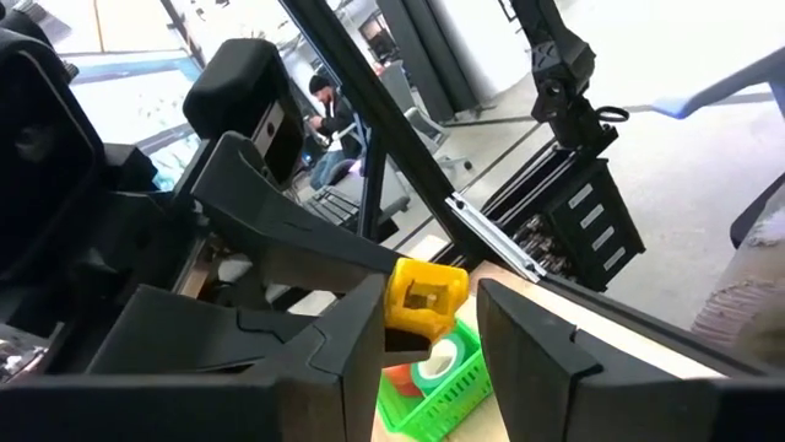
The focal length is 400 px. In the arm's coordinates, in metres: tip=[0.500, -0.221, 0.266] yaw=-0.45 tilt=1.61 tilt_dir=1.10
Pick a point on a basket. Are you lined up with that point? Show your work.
Basket: pixel (423, 418)
Spot straight below the gripper: (447, 314)
Error right in the picture ≈ -0.112 m
Error up in the picture ≈ 0.189 m (measured in the arm's xy plane; from this camera angle, the point appears below the landing spot)
Picture right, in the arm's axes = (cos(yaw), sin(yaw)) = (cos(-0.45), sin(-0.45)) = (0.900, -0.435)
Picture up, in the arm's axes = (-sin(yaw), cos(yaw)) = (0.435, 0.900)
Move = error right × picture right + error up × picture up = -0.112 × (0.900, -0.435) + 0.189 × (0.435, 0.900) = (-0.019, 0.219) m
Goal = tip + move = (0.500, -0.221) + (-0.019, 0.219) = (0.481, -0.002) m
Length of the move = √((-0.019)² + 0.219²) = 0.220 m
Lined up (within 0.02 m)? 0.220 ≥ 0.02, so no
